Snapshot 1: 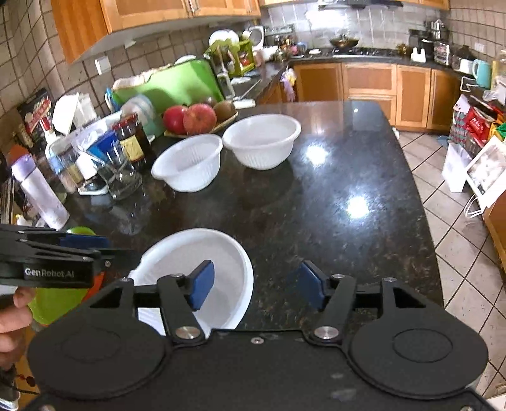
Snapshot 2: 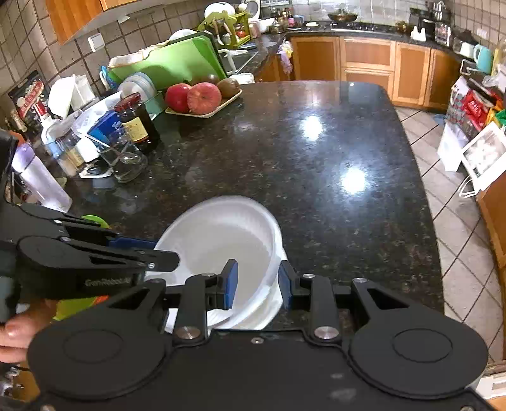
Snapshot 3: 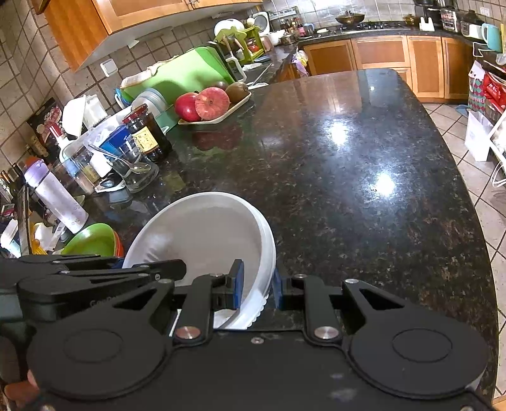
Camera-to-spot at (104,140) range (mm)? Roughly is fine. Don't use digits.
Four hundred seventy-six millimetres
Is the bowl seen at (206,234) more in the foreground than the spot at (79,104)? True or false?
True
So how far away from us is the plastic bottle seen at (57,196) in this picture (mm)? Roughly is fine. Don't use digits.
Three hundred eighty-seven millimetres
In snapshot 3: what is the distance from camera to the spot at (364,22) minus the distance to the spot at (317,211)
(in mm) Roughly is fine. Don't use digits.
One thousand six hundred twelve millimetres
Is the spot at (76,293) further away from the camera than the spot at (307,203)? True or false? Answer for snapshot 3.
False
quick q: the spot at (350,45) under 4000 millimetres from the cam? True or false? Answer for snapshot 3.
True
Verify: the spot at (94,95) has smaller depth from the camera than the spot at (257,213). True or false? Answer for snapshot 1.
False
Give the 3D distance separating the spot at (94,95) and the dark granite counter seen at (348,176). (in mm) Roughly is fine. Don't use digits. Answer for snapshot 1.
One thousand one hundred seventy-four millimetres
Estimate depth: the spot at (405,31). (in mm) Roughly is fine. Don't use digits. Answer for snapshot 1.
One thousand eight hundred twenty-eight millimetres
